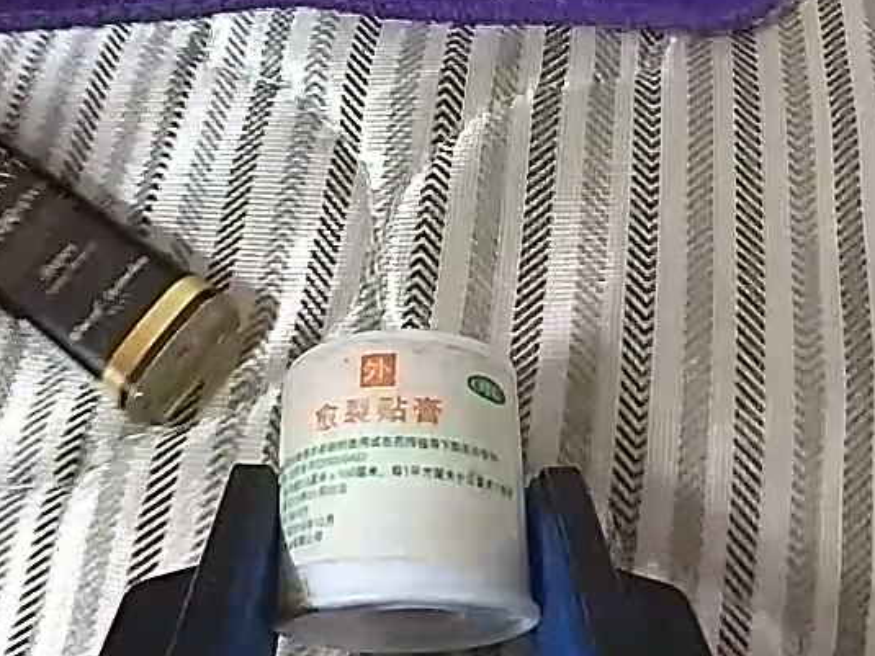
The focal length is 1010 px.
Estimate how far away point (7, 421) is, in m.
0.14
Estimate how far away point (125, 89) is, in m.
0.17
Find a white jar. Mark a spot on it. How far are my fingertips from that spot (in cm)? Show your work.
Where the fingertips would meet: at (415, 515), depth ≈ 12.9 cm
White jar: at (399, 429), depth ≈ 10.4 cm
Ahead = object depth - fingertip depth = 10.4 - 12.9 = -2.5 cm
Right of the fingertips ≈ -0.2 cm
Down from the fingertips ≈ -1.7 cm
Total distance = √(ahead² + right² + down²) = √((-2.5)² + (-0.2)² + (-1.7)²) = 3.0 cm
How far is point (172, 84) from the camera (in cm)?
17.1
